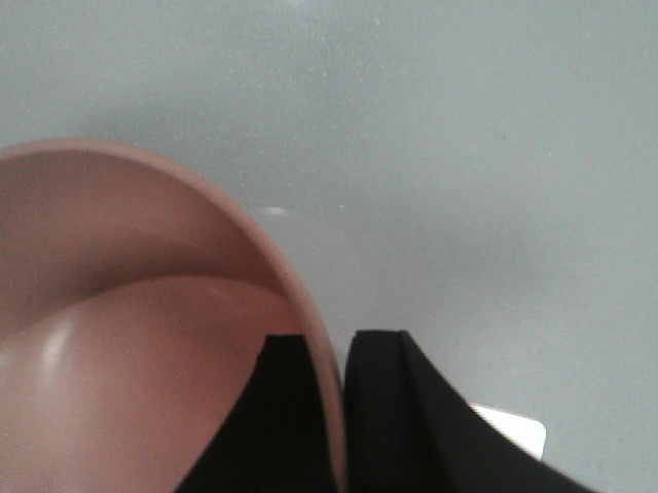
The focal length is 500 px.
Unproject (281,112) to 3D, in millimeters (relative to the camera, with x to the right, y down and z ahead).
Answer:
(-17, -46, 191)

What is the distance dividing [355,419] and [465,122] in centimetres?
13.1

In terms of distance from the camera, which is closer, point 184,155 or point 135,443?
point 135,443

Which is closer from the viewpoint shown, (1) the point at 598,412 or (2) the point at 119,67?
(1) the point at 598,412

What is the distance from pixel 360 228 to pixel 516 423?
0.285 ft

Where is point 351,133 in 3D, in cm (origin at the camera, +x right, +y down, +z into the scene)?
(0.9, -3.8, 19.0)

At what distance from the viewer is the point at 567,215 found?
18.0 cm

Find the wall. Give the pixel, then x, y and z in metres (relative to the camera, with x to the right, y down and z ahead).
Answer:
(339, 345), at (0.005, 0.041, 0.187)

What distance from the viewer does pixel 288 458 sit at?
76mm

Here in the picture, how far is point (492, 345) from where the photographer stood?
18.1 cm

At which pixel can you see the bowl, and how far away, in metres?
(124, 349), 0.158 metres

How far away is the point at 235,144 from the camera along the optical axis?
190 millimetres

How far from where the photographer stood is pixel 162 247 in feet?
0.494

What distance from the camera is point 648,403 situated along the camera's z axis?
6.82 inches

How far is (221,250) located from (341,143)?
0.214 ft

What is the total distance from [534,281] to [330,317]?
7.4 centimetres

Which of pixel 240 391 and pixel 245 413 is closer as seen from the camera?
pixel 245 413

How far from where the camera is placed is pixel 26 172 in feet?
0.404

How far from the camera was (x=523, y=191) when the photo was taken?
0.183m
